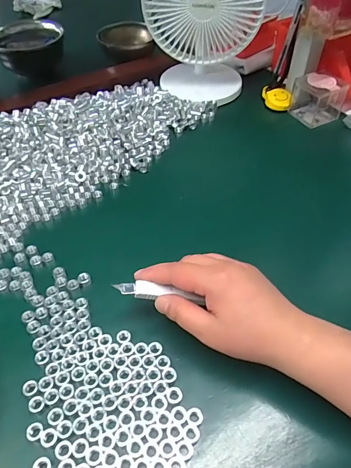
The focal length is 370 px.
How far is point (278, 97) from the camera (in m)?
0.575
